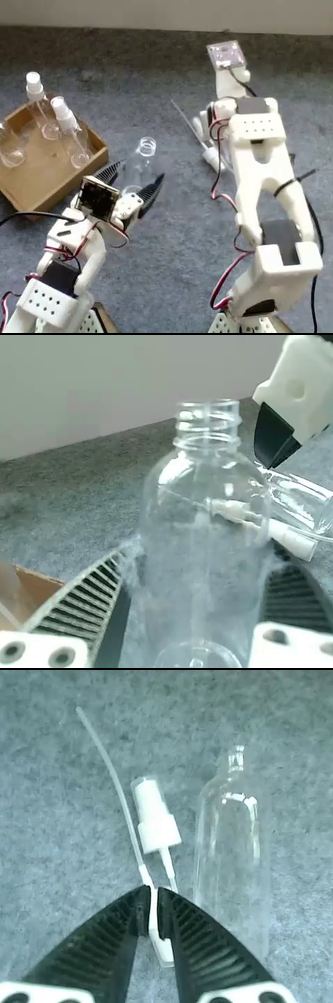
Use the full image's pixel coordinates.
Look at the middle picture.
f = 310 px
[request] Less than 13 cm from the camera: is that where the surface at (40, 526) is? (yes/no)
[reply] No
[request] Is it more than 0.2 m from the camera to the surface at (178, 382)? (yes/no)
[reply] Yes
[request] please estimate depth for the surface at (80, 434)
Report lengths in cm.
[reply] Maybe 43.7 cm.
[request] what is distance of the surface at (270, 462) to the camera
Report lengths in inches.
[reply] Close to 8.0 in.
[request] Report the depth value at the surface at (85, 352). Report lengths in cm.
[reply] Close to 38.5 cm.
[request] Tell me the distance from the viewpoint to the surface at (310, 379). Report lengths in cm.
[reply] The camera is 15.9 cm from the surface at (310, 379).
